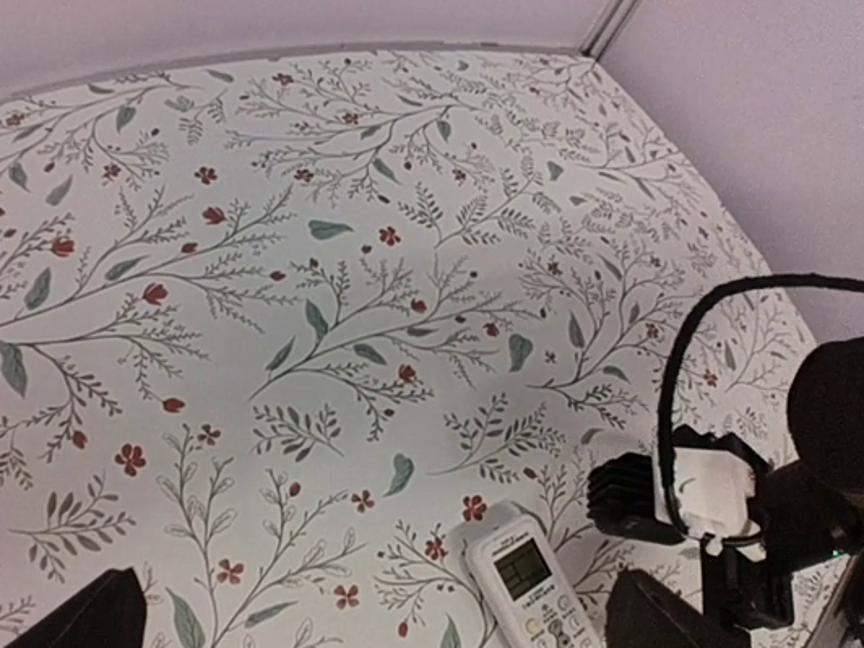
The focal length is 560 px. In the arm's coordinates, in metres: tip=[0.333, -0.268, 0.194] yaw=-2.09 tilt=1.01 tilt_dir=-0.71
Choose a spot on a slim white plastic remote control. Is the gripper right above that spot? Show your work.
Slim white plastic remote control: pixel (543, 619)
Going straight down, the gripper lands at: (262, 621)
Gap right in the image ≈ 0.150 m
Gap up in the image ≈ 0.000 m
Image right, in the arm's axes = (cos(yaw), sin(yaw)) = (cos(-2.09), sin(-2.09)) = (-0.496, -0.868)
Image up, in the arm's axes = (-sin(yaw), cos(yaw)) = (0.868, -0.496)
Move = gap right · image right + gap up · image up = 0.150 · (-0.496, -0.868) + 0.000 · (0.868, -0.496) = (-0.074, -0.130) m
Goal = tip + move = (0.333, -0.268) + (-0.074, -0.130) = (0.259, -0.398) m
Length of the move = √((-0.074)² + (-0.130)²) = 0.150 m
Lined up (within 0.02 m)? 0.150 ≥ 0.02, so no
